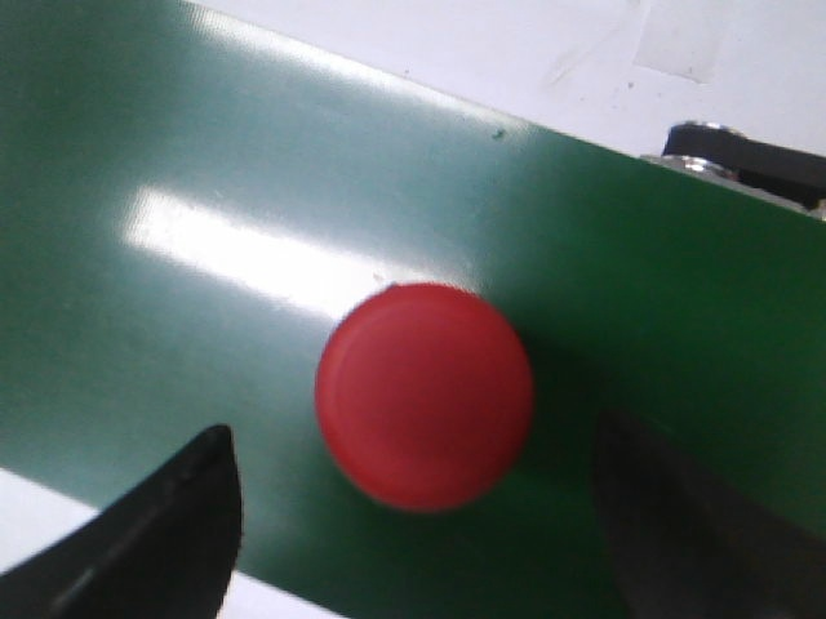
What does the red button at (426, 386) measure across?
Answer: 4.3 centimetres.
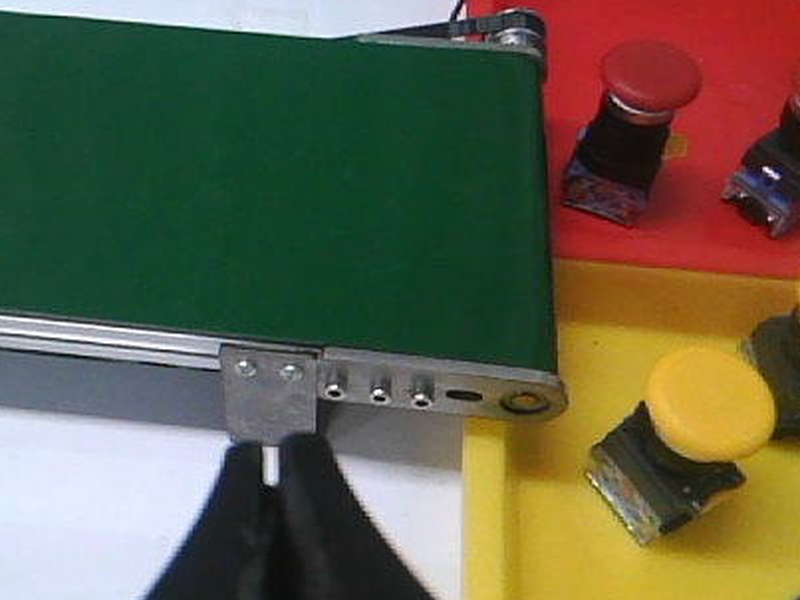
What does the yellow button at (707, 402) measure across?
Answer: 3.6 centimetres.
